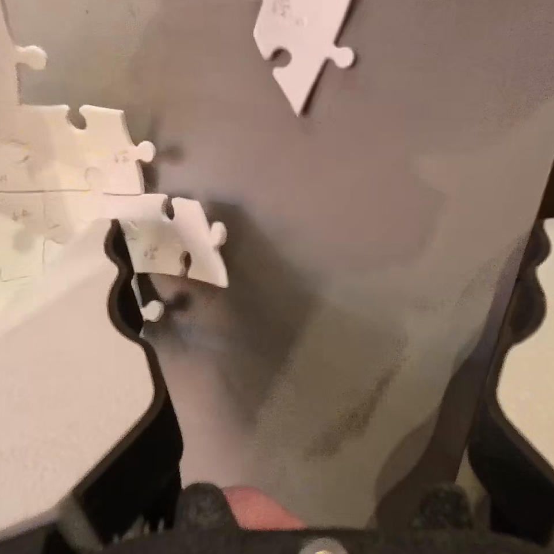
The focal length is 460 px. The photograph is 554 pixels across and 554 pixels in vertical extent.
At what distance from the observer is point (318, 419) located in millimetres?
139

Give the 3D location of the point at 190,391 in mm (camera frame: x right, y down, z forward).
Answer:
(-25, 34, 146)

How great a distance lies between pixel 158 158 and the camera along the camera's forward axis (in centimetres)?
13.8

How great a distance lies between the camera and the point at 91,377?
80 mm

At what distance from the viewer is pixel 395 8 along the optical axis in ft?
0.392

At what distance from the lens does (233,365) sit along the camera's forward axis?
142 millimetres

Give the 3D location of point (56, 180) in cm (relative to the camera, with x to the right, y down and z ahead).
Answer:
(-6.1, -2.8, 13.8)

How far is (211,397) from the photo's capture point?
0.475ft

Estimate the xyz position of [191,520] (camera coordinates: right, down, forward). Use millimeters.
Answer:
(-10, 29, 60)

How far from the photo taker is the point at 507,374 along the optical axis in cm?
7.3

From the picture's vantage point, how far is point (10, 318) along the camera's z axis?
0.093 meters

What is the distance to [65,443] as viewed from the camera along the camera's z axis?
0.071 meters
